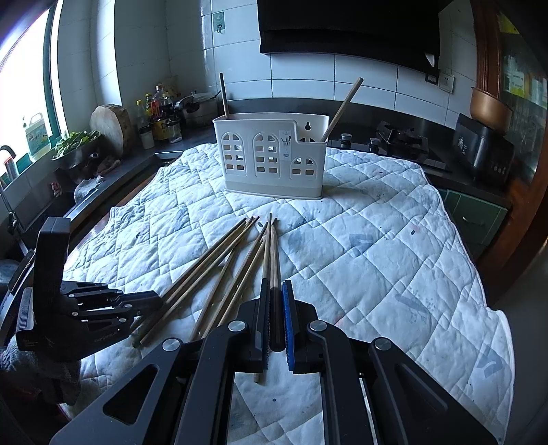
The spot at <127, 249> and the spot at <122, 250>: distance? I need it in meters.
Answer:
0.012 meters
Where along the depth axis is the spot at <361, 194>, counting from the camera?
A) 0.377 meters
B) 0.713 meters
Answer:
A
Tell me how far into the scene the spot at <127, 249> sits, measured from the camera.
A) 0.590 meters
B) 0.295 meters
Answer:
B
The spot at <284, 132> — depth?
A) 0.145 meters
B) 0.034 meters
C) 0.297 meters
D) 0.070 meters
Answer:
C
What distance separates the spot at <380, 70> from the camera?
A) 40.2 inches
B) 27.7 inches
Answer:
B
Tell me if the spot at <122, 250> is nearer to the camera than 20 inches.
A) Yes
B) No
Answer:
A
